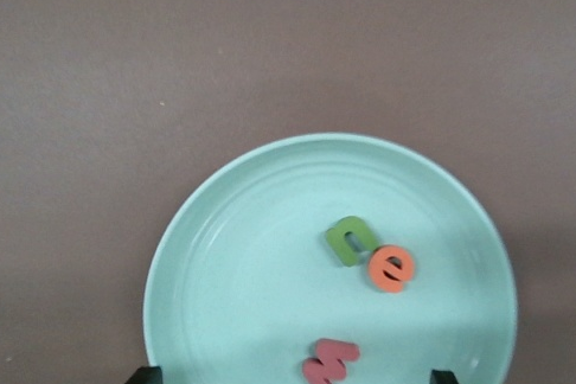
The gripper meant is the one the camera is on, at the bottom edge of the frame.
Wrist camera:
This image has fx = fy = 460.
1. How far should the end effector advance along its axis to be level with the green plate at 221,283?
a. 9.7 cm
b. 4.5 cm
a
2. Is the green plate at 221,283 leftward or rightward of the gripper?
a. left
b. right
a
